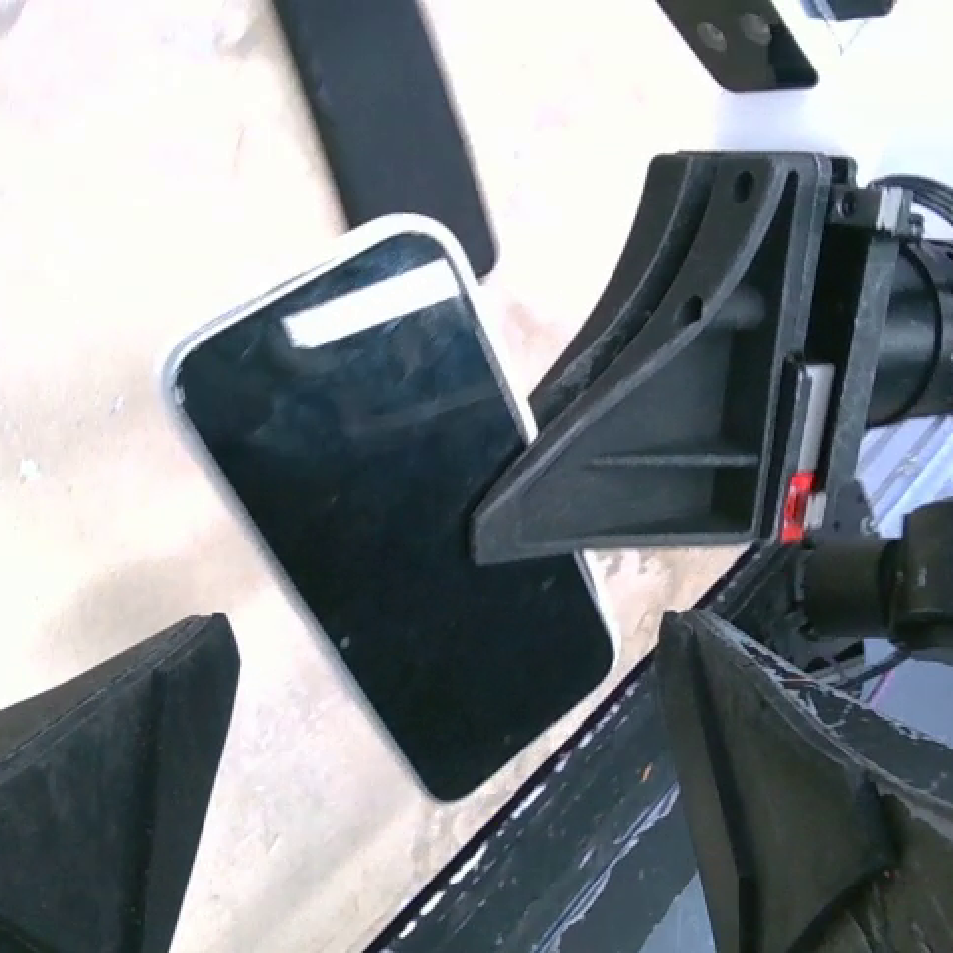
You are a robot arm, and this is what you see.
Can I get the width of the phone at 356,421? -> 7.1 cm
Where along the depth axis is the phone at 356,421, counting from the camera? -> 19.7 cm
